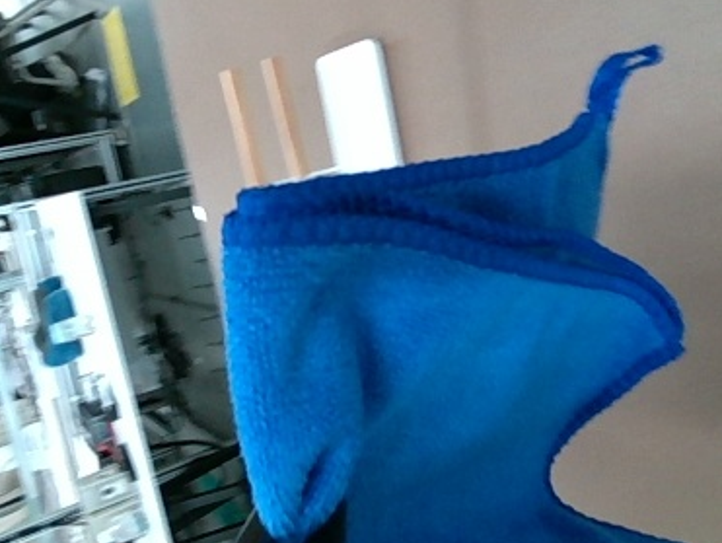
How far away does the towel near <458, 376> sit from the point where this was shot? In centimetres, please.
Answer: 15.7
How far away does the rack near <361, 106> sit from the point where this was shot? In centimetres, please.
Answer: 79.2
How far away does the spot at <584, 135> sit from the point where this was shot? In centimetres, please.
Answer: 15.5
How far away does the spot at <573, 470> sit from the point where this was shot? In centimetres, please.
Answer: 66.9
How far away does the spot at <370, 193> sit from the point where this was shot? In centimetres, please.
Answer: 14.2
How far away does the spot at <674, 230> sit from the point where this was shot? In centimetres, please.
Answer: 52.7
